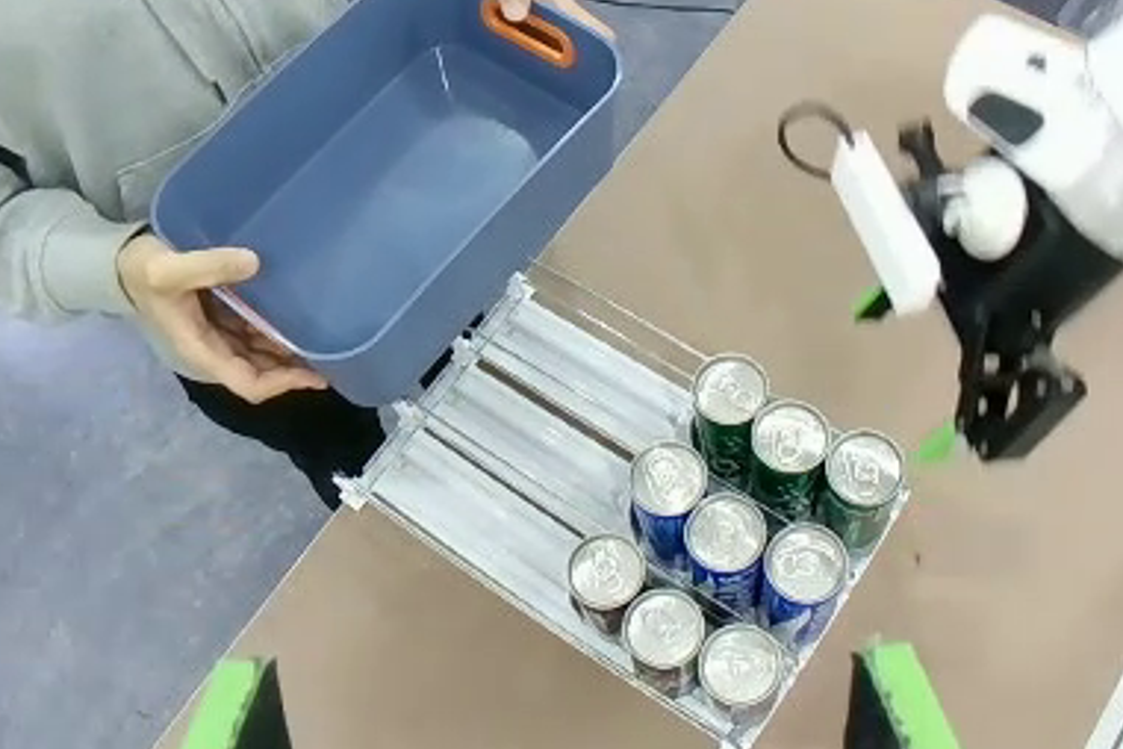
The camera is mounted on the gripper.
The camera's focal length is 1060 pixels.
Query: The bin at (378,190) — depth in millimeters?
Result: 746mm
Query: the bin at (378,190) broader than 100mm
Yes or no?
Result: yes
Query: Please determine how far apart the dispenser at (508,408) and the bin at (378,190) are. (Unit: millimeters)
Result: 220mm
